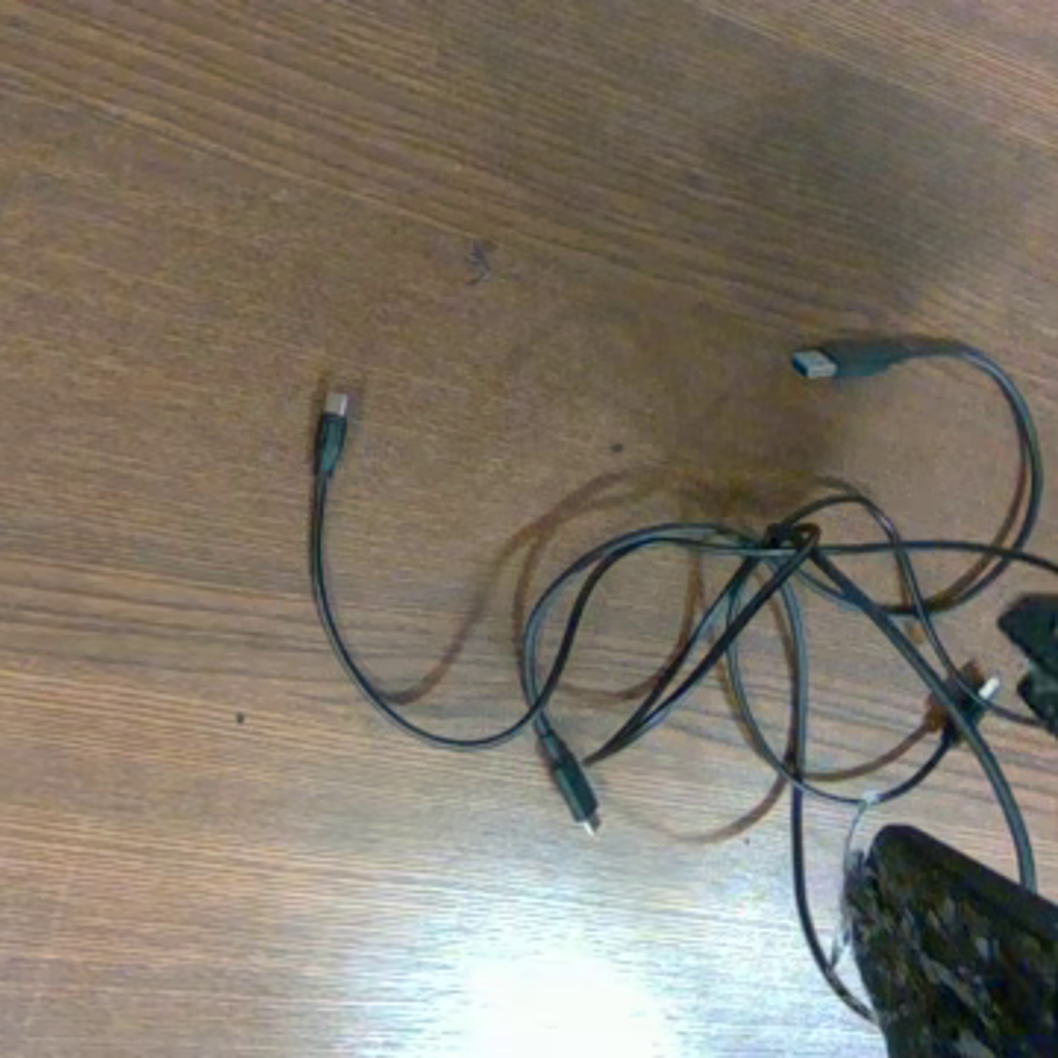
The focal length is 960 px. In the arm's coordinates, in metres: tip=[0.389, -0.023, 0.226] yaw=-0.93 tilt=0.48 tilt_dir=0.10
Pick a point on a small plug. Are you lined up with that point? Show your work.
Small plug: pixel (565, 765)
Spot straight below the gripper: (236, 592)
Error right in the image ~ 0.122 m
Error up in the image ~ -0.069 m
Image right, in the arm's axes = (cos(yaw), sin(yaw)) = (cos(-0.93), sin(-0.93)) = (0.598, -0.802)
Image up, in the arm's axes = (-sin(yaw), cos(yaw)) = (0.802, 0.598)
Move = error right * image right + error up * image up = 0.122 * (0.598, -0.802) + (-0.069) * (0.802, 0.598) = (0.018, -0.139) m
Goal = tip + move = (0.389, -0.023) + (0.018, -0.139) = (0.407, -0.162) m
Distance to move = sqrt(0.018**2 + (-0.139)**2) = 0.140 m
Lined up (within 0.02 m)? 0.140 >= 0.02, so no
